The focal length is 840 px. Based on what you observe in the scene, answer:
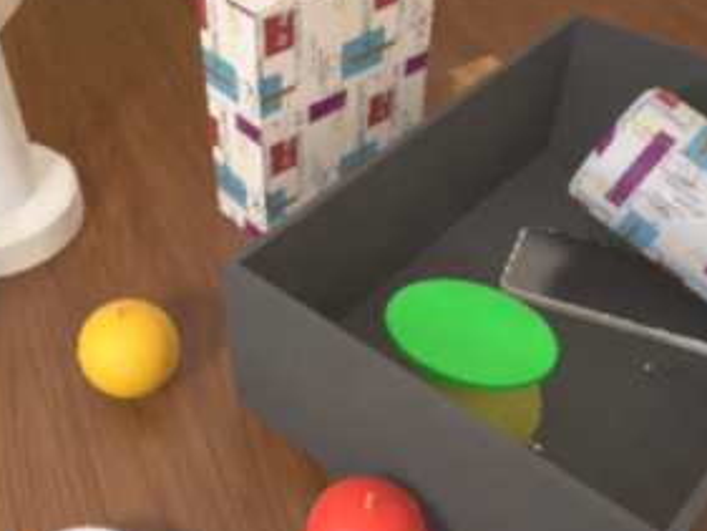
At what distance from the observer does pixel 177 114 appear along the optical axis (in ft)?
2.554

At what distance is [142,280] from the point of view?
616 mm

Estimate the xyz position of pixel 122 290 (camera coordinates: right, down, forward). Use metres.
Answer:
(-0.171, 0.019, 0.608)

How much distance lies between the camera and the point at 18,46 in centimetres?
86.5

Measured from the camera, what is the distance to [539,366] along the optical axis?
46.3cm

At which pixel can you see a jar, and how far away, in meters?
(705, 207), 0.540 meters

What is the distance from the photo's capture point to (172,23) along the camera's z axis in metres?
0.904

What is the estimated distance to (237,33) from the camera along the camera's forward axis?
0.540 meters

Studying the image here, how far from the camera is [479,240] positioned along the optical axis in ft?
2.148

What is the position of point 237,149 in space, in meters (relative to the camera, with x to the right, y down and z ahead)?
(-0.085, -0.083, 0.610)

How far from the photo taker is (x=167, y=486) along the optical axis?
0.487 m

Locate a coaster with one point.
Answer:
(471, 335)
